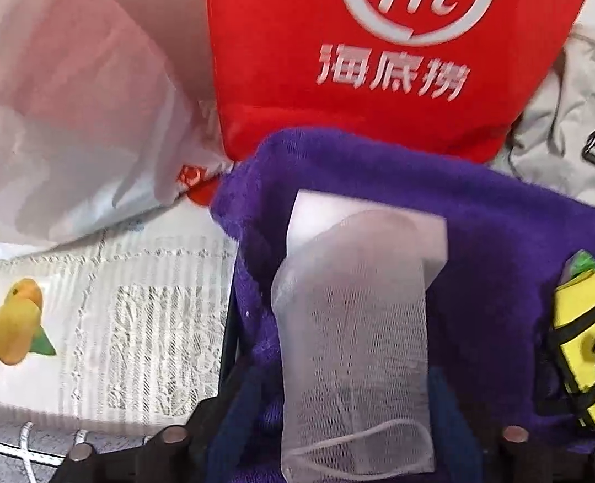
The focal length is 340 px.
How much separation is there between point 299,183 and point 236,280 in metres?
0.092

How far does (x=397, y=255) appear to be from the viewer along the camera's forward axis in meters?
0.147

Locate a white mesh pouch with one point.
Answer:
(355, 340)

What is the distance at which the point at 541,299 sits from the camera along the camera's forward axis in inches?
7.98

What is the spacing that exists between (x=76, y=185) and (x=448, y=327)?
0.238 meters

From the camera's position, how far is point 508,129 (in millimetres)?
222

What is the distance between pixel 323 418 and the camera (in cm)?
10.8

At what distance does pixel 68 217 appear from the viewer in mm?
176

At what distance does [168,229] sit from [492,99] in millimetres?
245

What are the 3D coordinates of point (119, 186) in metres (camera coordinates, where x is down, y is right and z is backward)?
(-0.036, -0.111, -0.189)

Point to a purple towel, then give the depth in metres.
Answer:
(493, 296), 0.204 metres

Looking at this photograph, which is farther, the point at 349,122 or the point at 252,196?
the point at 349,122

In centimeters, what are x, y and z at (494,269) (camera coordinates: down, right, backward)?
(1.7, 14.2, -21.6)

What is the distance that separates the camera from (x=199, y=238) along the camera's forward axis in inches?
8.72

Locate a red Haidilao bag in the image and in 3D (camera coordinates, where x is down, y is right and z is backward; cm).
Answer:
(394, 20), at (-12.9, 4.9, -15.8)

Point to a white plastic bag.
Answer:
[46,81]

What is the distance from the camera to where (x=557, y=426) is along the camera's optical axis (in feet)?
0.471

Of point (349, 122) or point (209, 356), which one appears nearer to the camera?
point (209, 356)

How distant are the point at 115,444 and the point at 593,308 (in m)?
0.297

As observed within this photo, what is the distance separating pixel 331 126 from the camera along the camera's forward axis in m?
0.230

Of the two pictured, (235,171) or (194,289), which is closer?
(194,289)
